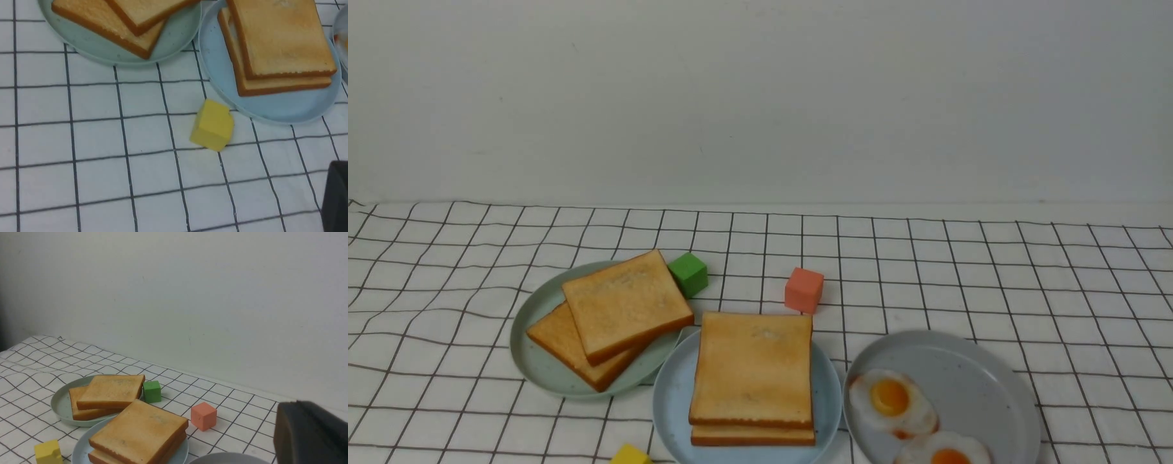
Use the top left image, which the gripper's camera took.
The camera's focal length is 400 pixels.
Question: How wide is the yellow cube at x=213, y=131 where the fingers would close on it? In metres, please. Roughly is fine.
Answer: about 0.04 m

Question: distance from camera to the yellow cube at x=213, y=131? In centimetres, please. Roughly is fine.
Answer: about 39 cm

